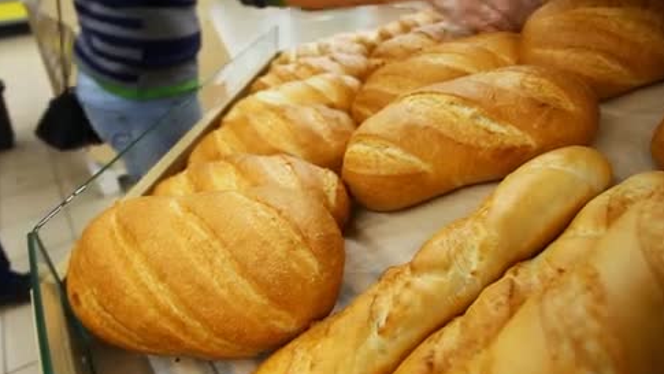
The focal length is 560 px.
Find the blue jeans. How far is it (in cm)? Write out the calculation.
Pixel: (137, 122)
Edges: (82, 106), (186, 132)
Apparent span = √((186 − 82)² + (132 − 106)²) = 107 px
Actual span ≈ 35.6 cm
Distance from the camera = focal length × actual span / apparent span = 560 × 35.6 / 107 = 186.3 cm
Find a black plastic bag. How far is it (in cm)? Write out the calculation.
Pixel: (66, 123)
Edges: (51, 100), (82, 147)
Apparent span = √((82 − 51)² + (147 − 100)²) = 56 px
Actual span ≈ 22.1 cm
Distance from the camera = focal length × actual span / apparent span = 560 × 22.1 / 56 = 221.0 cm
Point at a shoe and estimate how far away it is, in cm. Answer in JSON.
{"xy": [11, 293], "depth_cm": 251.7}
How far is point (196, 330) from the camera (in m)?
1.068
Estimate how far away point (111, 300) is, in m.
1.109
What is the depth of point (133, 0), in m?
1.640
